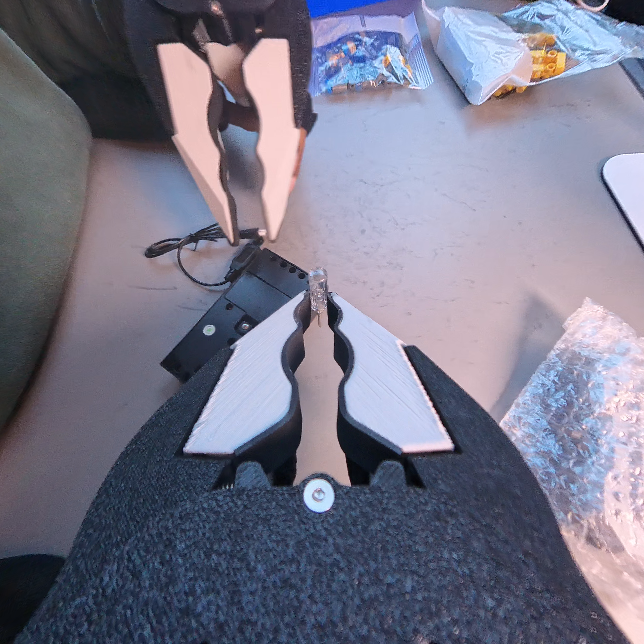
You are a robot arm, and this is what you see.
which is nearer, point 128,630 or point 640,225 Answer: point 128,630
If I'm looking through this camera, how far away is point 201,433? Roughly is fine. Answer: ~7 centimeters
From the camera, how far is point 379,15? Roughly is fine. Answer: ~34 centimeters
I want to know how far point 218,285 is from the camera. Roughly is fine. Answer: ~21 centimeters
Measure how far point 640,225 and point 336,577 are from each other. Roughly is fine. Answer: ~35 centimeters
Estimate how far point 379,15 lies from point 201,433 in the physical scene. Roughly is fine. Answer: ~51 centimeters
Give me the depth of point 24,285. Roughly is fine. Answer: ~18 centimeters
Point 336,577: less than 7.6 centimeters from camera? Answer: yes
